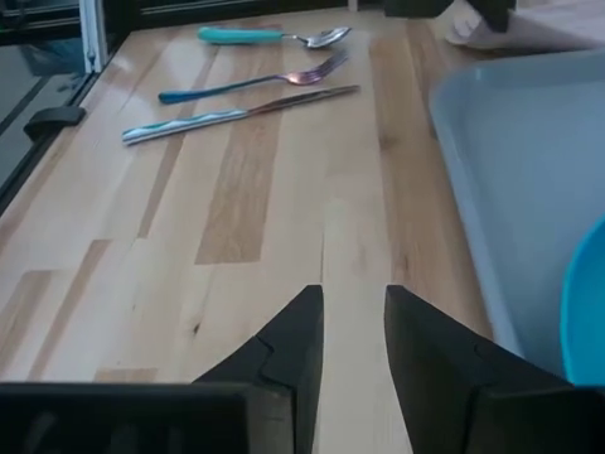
When the spot at <207, 47> and the spot at <103, 138> are compared by distance to the camera, the closer is the spot at <103, 138>.
The picture puts the spot at <175, 283> at a depth of 10.8 inches.
From the look of it, the spot at <116, 100> is 17.6 inches from the camera.
The z-distance from the camera to the spot at <255, 353> is 2.7 inches.
In this image, the depth of the spot at <193, 370> is roughly 9.2 inches.
The distance between the lens and the spot at <219, 303> is 10.2 inches.
The direct distance between the spot at <103, 138> and the spot at <219, 303> works out to 9.5 inches.
